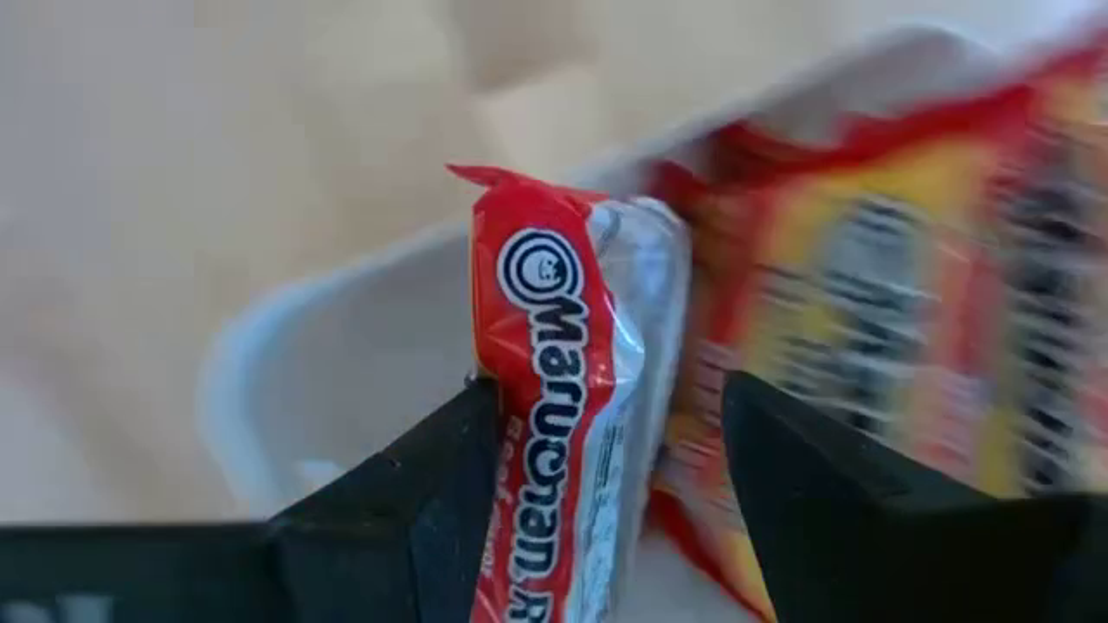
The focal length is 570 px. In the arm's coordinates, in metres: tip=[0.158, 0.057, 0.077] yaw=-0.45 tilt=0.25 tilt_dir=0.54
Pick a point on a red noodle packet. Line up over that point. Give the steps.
Red noodle packet: at (563, 431)
Going straight down, the gripper lands at: (608, 410)
Error right in the picture ≈ -0.010 m
Error up in the picture ≈ -0.002 m
Picture right, in the arm's axes = (cos(yaw), sin(yaw)) = (cos(-0.45), sin(-0.45)) = (0.900, -0.435)
Picture up, in the arm's axes = (-sin(yaw), cos(yaw)) = (0.435, 0.900)
Move = error right * picture right + error up * picture up = -0.010 * (0.900, -0.435) + (-0.002) * (0.435, 0.900) = (-0.010, 0.003) m
Target = tip + move = (0.158, 0.057) + (-0.010, 0.003) = (0.148, 0.060) m
Length of the move = sqrt((-0.010)^2 + 0.003^2) = 0.010 m
Already lined up (within 0.02 m)? 0.010 < 0.02, so yes
